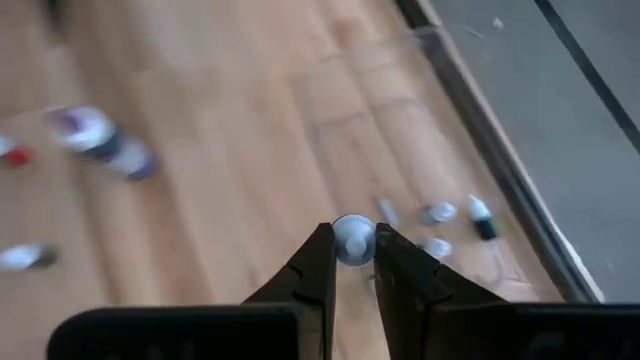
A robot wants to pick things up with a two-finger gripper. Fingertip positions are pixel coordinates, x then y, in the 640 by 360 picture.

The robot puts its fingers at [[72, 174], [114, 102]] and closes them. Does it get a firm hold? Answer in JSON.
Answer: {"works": true}

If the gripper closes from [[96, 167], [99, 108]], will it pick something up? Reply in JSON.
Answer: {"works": true}

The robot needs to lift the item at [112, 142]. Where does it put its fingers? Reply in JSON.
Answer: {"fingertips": [[72, 165], [118, 114]]}

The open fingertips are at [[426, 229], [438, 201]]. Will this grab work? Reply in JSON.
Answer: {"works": true}

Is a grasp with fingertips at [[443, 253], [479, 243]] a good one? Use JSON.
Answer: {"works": false, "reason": "misses"}

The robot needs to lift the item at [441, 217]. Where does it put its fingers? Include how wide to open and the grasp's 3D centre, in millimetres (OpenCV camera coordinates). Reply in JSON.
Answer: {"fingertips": [[422, 202], [443, 226]], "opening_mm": 32, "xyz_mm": [110, 35, 330]}

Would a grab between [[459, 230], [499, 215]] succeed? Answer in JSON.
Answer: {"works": true}

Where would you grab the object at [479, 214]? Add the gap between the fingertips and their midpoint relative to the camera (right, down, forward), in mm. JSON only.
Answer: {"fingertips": [[463, 226], [494, 215]], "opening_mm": 37, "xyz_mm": [162, 42, 340]}

